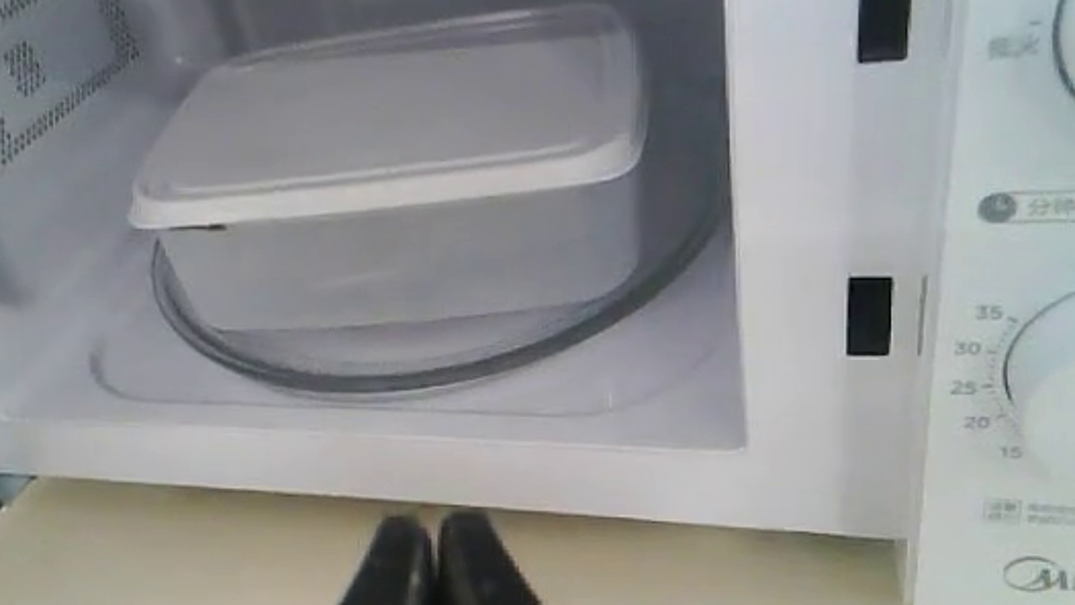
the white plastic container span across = 17.5cm.
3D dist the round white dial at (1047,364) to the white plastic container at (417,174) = 18.4cm.
